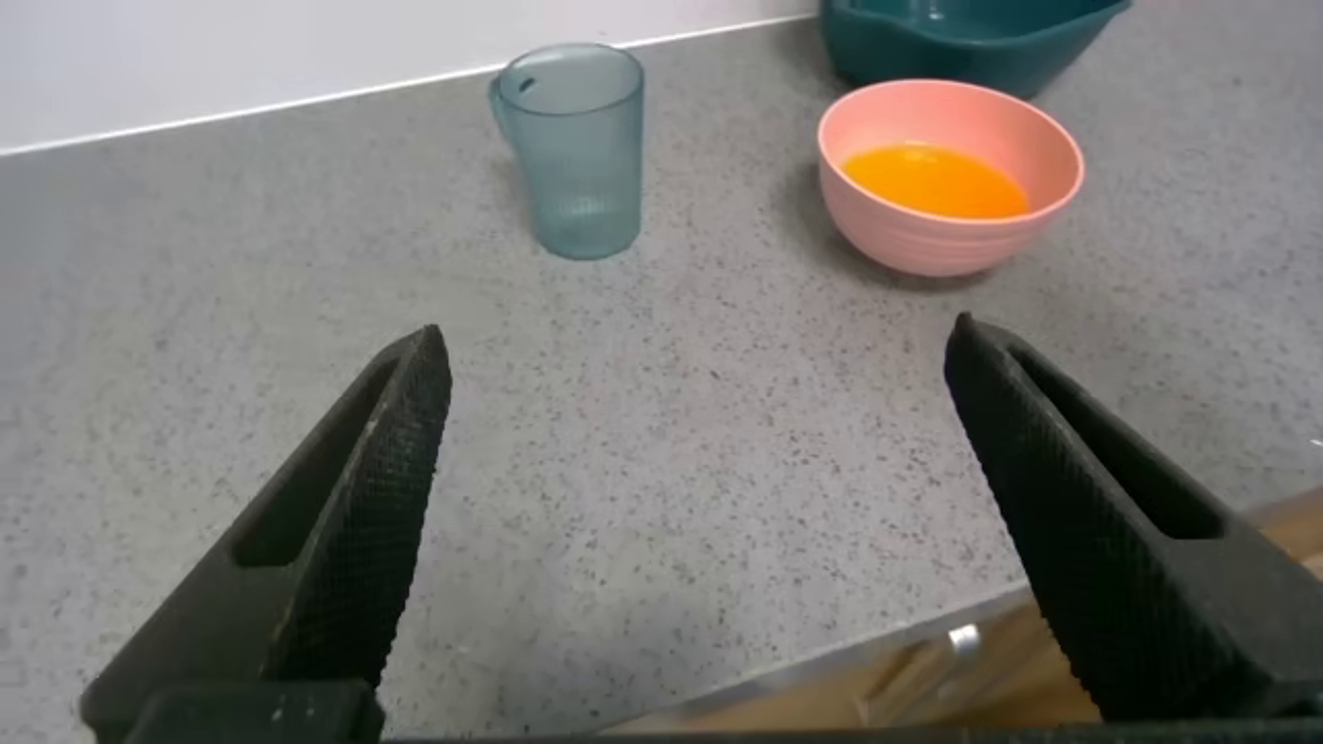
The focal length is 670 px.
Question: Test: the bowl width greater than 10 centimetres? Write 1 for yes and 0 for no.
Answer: 1

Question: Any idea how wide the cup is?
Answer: I'd put it at 7.4 centimetres.

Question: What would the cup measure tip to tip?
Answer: I make the cup about 13.0 centimetres.

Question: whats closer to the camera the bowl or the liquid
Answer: It's the bowl.

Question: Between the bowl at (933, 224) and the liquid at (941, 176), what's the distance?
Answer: My estimate is 11.7 centimetres.

